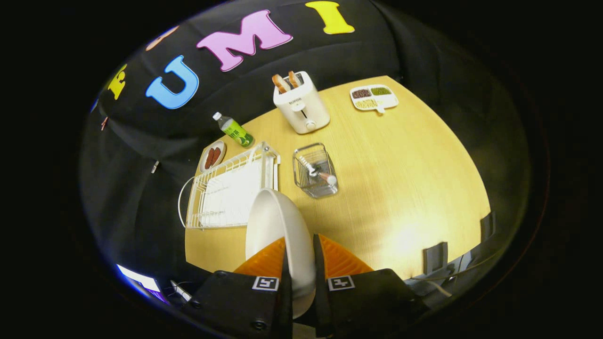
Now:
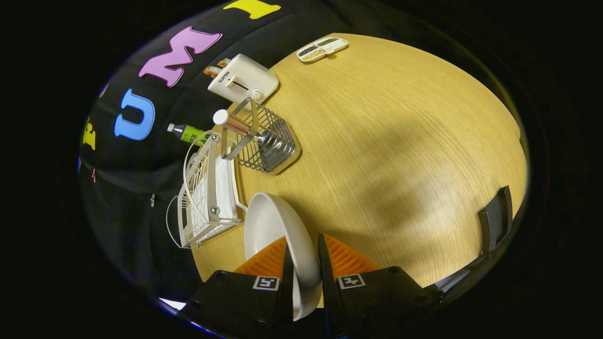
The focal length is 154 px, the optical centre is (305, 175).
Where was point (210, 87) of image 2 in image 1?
[277, 103]
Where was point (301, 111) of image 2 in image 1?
[344, 157]
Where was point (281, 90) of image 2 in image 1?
[330, 127]
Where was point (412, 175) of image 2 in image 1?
[394, 223]
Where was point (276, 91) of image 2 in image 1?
[325, 126]
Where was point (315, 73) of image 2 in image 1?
[361, 124]
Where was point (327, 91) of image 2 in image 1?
[367, 150]
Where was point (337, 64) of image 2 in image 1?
[380, 124]
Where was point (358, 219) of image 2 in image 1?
[359, 238]
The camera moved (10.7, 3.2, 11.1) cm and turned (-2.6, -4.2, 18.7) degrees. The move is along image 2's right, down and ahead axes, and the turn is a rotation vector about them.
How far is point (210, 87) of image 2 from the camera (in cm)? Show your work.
Match in image 1: (277, 103)
Lens distortion: too large to triangulate
Estimated depth ≈ 25.1 cm
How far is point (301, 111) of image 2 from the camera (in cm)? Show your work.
Match in image 1: (344, 157)
Lens distortion: too large to triangulate
Estimated depth ≈ 25.5 cm
